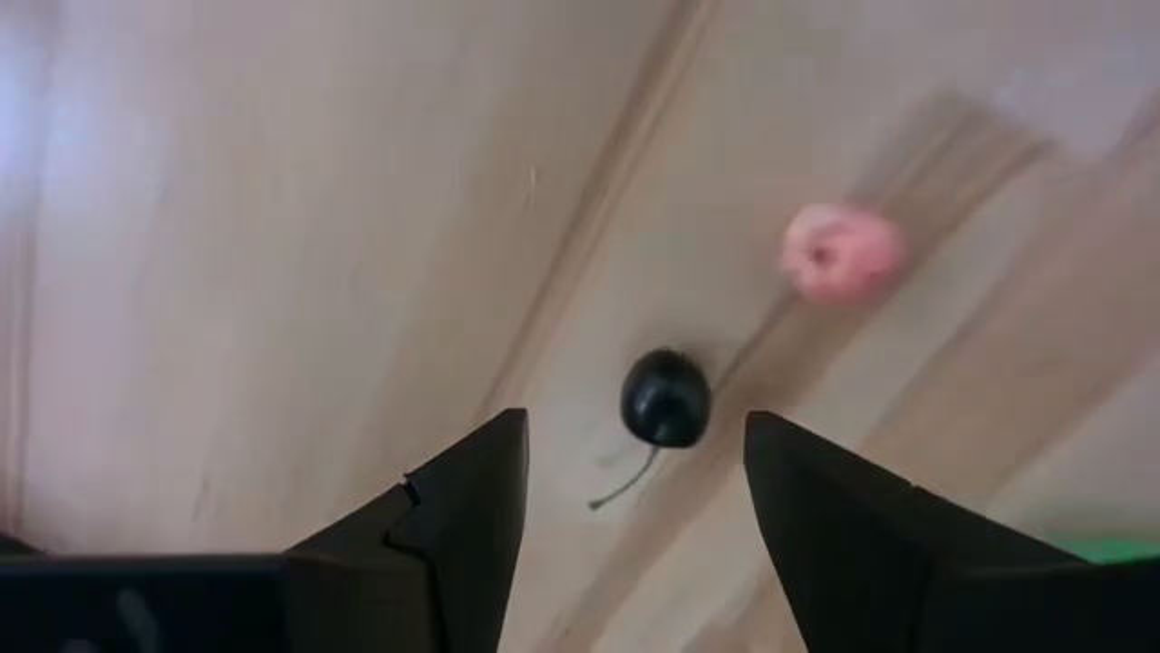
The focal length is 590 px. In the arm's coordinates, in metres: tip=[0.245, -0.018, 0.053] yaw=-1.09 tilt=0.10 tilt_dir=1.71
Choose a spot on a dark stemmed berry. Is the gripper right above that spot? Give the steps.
Dark stemmed berry: pixel (666, 398)
Spot straight below the gripper: (642, 334)
Offset right in the image ≈ 0.006 m
Offset up in the image ≈ -0.010 m
Image right, in the arm's axes = (cos(yaw), sin(yaw)) = (cos(-1.09), sin(-1.09)) = (0.462, -0.887)
Image up, in the arm's axes = (-sin(yaw), cos(yaw)) = (0.887, 0.462)
Move = offset right × image right + offset up × image up = 0.006 × (0.462, -0.887) + (-0.010) × (0.887, 0.462) = (-0.006, -0.010) m
Target = tip + move = (0.245, -0.018) + (-0.006, -0.010) = (0.239, -0.028) m
Distance to move = √((-0.006)² + (-0.010)²) = 0.012 m
Lined up (within 0.02 m)? 0.012 < 0.02, so yes
